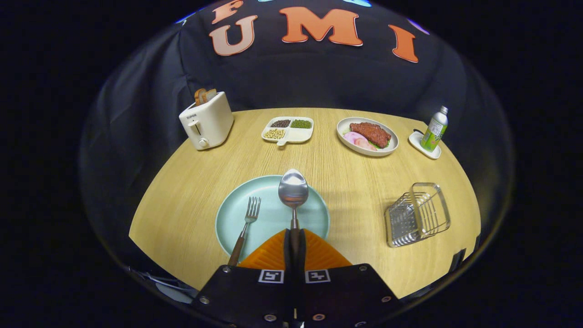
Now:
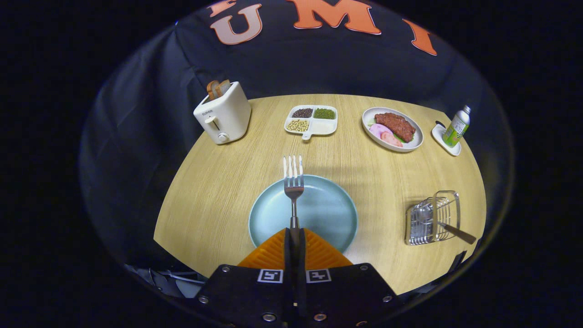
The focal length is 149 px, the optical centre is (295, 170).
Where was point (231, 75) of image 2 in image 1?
[219, 86]
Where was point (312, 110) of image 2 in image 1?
[290, 121]
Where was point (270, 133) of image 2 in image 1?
[248, 141]
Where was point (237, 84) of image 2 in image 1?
[222, 93]
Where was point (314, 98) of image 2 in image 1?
[294, 111]
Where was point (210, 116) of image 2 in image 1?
[194, 120]
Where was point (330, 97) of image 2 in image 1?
[308, 110]
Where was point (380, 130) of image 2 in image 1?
[355, 137]
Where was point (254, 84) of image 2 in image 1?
[239, 98]
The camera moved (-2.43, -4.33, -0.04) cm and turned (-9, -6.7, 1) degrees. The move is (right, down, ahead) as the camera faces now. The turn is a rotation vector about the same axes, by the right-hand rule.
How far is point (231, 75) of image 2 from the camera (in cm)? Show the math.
In image 1: (219, 86)
Lens distortion: too large to triangulate
Depth by eye ≈ 60.7 cm
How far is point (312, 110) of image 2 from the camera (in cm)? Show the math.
In image 1: (290, 121)
Lens distortion: too large to triangulate
Depth by eye ≈ 46.9 cm
